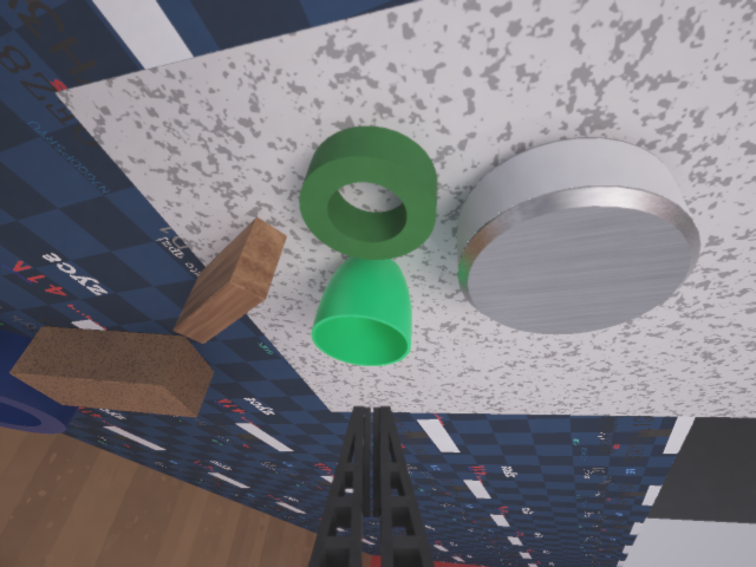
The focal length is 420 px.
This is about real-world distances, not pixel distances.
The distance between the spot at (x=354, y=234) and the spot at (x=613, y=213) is 97 mm.
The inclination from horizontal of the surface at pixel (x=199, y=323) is 0 degrees.
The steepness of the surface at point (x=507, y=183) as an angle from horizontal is 90 degrees.
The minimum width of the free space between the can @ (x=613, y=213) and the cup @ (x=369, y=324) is 29 mm.
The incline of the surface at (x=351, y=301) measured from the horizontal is 89 degrees.
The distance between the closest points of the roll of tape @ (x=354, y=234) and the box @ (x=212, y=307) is 29 mm.
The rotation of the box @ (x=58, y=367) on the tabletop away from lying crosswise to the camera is 4 degrees.
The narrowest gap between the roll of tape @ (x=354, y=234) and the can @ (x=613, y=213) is 11 mm.
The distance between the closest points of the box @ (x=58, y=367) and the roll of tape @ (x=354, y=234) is 181 mm.
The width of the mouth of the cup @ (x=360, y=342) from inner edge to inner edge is 45 mm.
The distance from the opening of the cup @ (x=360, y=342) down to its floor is 38 mm.
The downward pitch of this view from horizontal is 37 degrees.
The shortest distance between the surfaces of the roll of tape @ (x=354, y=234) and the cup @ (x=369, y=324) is 10 mm.
